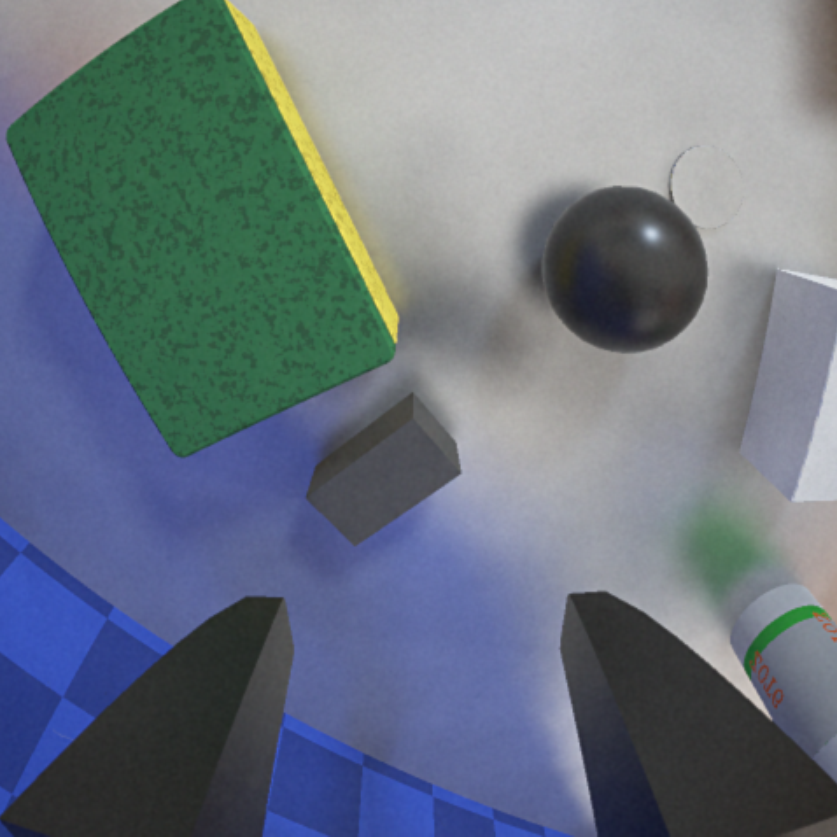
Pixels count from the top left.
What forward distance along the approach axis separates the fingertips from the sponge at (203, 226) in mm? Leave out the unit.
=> 40
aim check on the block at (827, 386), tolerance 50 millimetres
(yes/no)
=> no
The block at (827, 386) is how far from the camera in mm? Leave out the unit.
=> 138
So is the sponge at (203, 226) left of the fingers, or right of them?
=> left
